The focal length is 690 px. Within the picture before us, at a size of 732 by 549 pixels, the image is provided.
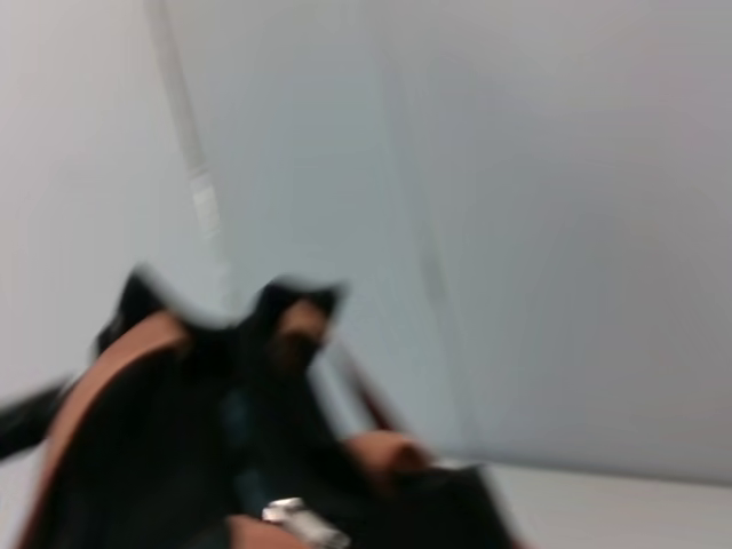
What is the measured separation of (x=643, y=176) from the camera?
1.774ft

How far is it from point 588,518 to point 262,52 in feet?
1.950

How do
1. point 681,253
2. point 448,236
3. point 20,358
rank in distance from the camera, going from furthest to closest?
point 20,358 > point 448,236 > point 681,253

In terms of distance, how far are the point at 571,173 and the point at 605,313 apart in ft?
0.403

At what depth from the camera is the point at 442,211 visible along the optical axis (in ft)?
2.220

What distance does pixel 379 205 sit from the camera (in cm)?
73.0

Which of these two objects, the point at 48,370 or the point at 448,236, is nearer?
the point at 448,236

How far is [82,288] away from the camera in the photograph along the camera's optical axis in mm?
861

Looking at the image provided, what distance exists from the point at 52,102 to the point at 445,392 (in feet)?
1.924

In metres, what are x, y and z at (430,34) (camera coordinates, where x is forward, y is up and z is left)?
(0.639, 0.221, -0.052)

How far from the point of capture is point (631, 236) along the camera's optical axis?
55.8cm

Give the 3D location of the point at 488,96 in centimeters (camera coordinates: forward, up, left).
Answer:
(61.2, 15.8, -10.1)

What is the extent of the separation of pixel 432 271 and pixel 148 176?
429 millimetres

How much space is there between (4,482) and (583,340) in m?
0.664

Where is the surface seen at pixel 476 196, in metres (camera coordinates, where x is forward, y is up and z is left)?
(0.646, 0.075, -0.096)

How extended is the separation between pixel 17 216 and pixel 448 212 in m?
0.513

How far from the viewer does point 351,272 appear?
78.3 cm

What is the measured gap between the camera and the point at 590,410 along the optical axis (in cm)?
62.7

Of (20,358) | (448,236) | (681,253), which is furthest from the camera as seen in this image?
(20,358)

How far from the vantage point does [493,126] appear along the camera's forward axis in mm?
615

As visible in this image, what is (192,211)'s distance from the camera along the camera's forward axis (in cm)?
94.3

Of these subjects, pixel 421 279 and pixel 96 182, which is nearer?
pixel 421 279

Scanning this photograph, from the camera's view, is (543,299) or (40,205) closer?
(543,299)
